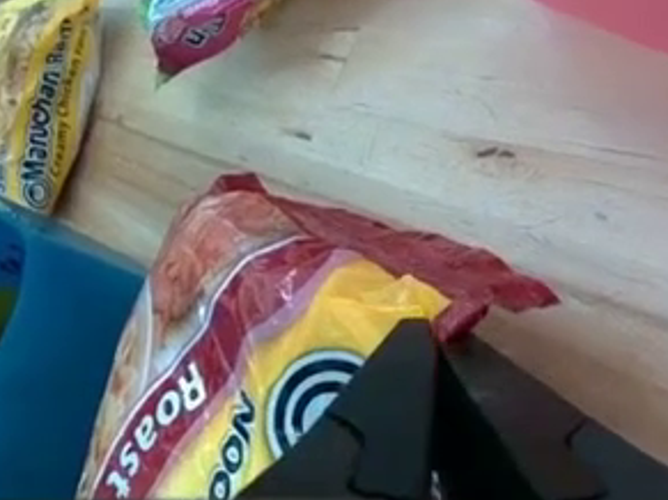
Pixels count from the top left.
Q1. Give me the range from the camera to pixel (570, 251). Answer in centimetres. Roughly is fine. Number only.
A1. 15

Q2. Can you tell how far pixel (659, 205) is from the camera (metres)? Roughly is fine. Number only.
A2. 0.14

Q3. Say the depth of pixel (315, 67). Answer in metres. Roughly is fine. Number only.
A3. 0.24

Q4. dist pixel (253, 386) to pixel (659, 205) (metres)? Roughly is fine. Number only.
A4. 0.09

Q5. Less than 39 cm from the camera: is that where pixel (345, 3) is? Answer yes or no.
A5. Yes.

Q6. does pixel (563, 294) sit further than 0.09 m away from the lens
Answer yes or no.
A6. Yes.

